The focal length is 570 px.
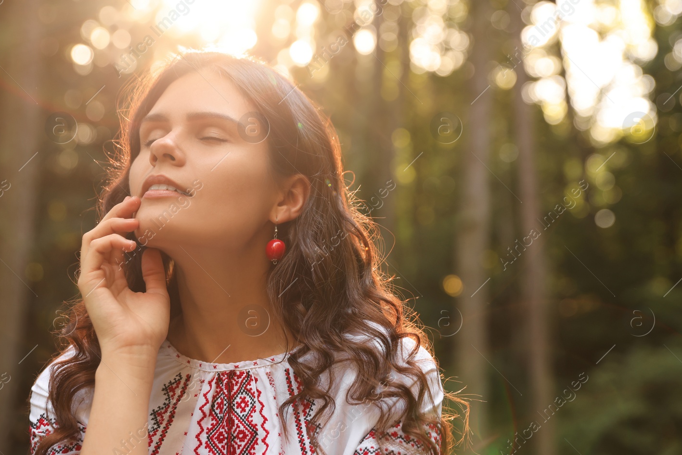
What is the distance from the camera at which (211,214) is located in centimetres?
199

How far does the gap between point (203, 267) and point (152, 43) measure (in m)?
7.39

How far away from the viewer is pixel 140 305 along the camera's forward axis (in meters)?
2.08

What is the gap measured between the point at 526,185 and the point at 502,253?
6.74 metres

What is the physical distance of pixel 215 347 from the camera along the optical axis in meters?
2.22

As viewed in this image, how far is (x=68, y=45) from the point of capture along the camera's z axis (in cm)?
893

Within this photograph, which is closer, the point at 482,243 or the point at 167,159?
the point at 167,159

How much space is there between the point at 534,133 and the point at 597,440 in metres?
5.33

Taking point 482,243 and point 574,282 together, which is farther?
point 574,282

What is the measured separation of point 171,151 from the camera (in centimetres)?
199

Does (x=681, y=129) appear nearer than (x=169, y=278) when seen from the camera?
No

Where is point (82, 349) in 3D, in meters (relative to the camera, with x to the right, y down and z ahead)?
(-0.97, 0.46, 2.17)

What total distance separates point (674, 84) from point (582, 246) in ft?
14.1

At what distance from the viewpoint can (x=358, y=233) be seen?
2386 mm

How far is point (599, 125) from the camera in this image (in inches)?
625

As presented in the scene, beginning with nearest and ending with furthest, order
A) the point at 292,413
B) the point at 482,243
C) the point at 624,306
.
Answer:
1. the point at 292,413
2. the point at 482,243
3. the point at 624,306

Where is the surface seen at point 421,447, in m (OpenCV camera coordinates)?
(0.26, 0.69, 1.81)

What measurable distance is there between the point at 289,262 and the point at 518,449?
10.8 metres

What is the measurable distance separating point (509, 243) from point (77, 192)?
33.9ft

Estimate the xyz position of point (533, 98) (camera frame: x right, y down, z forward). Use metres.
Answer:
(5.27, -3.53, 15.64)

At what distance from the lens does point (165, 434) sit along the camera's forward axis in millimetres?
2044

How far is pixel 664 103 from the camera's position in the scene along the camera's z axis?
41.2ft

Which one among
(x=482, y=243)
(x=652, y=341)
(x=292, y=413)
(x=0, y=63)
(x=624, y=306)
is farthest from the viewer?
(x=624, y=306)
